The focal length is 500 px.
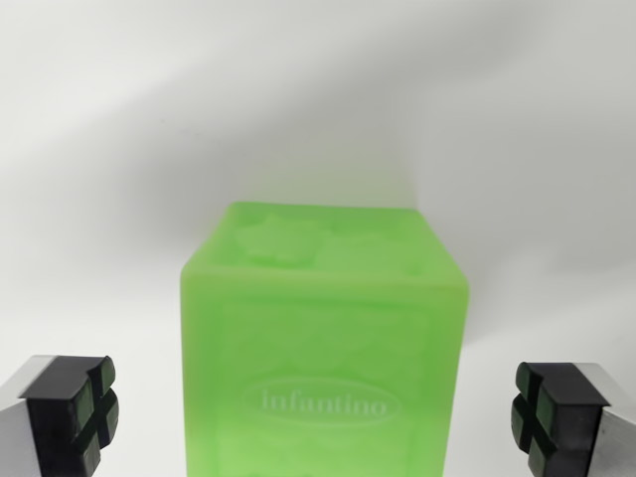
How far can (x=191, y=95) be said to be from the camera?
13.2 centimetres

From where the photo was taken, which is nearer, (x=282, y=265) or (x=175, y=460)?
(x=282, y=265)

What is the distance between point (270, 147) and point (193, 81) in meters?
0.026

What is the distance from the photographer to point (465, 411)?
0.522 feet

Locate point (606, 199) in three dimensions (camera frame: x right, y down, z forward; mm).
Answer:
(77, -11, 139)

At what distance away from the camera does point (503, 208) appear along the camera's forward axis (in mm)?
140

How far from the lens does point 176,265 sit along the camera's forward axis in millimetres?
147

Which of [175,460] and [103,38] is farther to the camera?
[175,460]

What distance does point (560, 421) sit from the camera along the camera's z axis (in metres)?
0.090

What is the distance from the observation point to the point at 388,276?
9.5 cm

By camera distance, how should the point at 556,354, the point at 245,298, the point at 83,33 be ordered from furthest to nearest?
the point at 556,354, the point at 83,33, the point at 245,298

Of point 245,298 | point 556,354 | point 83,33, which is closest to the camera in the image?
point 245,298

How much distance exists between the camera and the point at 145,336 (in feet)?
0.502

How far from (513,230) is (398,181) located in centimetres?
3.5

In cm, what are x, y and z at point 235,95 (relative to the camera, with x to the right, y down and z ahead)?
(-2.3, -3.8, 13.2)

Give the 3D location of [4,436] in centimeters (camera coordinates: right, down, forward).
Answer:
(-5.3, 3.3, 8.4)

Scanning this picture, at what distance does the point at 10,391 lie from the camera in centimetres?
9.0

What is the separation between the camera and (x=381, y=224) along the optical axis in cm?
12.8

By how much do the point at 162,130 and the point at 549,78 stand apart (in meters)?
0.101

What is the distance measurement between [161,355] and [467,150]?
10.8 cm

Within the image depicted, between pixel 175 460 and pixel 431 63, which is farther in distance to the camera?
pixel 175 460

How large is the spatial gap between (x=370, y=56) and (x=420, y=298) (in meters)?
0.068

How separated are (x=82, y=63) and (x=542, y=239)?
0.432 ft
